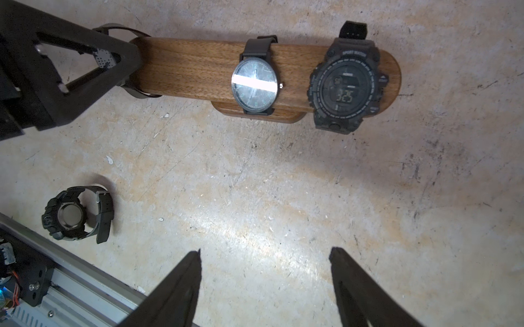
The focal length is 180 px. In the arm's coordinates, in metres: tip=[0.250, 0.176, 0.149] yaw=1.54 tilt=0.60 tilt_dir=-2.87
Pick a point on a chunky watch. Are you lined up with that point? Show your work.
Chunky watch: at (348, 82)
Going straight down, the gripper lands at: (286, 216)
Gap right in the picture ≈ 0.052 m
Gap up in the picture ≈ 0.107 m
Picture right, in the arm's axes = (cos(yaw), sin(yaw)) = (cos(1.54), sin(1.54)) = (0.031, 1.000)
Picture up, in the arm's axes = (-sin(yaw), cos(yaw)) = (-1.000, 0.031)
Move = gap right * picture right + gap up * picture up = 0.052 * (0.031, 1.000) + 0.107 * (-1.000, 0.031) = (-0.105, 0.055) m
Goal = tip + move = (0.250, 0.176) + (-0.105, 0.055) = (0.145, 0.231) m
Distance to move = sqrt((-0.105)^2 + 0.055^2) = 0.119 m
Lined up (within 0.02 m)? 0.119 >= 0.02, so no
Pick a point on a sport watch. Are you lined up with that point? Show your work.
Sport watch: at (64, 218)
Going straight down, the gripper lands at: (286, 216)
Gap right in the picture ≈ -0.308 m
Gap up in the picture ≈ -0.010 m
Picture right, in the arm's axes = (cos(yaw), sin(yaw)) = (cos(1.54), sin(1.54)) = (0.031, 1.000)
Picture up, in the arm's axes = (-sin(yaw), cos(yaw)) = (-1.000, 0.031)
Move = gap right * picture right + gap up * picture up = -0.308 * (0.031, 1.000) + (-0.010) * (-1.000, 0.031) = (0.000, -0.308) m
Goal = tip + move = (0.250, 0.176) + (0.000, -0.308) = (0.250, -0.132) m
Distance to move = sqrt(0.000^2 + (-0.308)^2) = 0.308 m
Lined up (within 0.02 m)? 0.308 >= 0.02, so no
